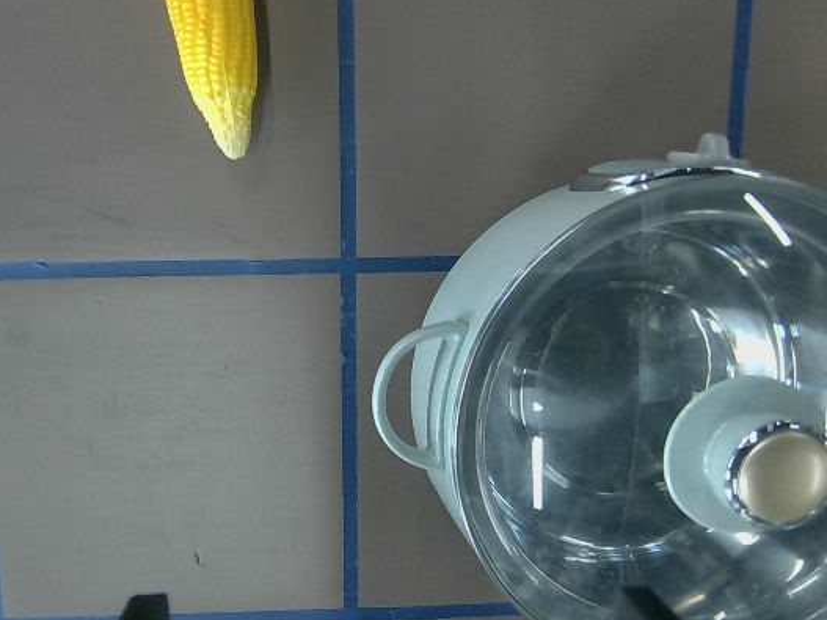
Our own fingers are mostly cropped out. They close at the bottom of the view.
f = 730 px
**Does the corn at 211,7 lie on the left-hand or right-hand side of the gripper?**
That's left.

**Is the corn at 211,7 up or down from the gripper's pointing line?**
Shift up.

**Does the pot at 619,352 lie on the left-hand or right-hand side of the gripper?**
That's right.

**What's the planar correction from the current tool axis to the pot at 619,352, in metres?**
Go 0.157 metres right and 0.026 metres up.

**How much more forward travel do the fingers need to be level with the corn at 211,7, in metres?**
0.250 metres.

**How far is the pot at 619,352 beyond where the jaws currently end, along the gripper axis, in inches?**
It's 10.5 inches.

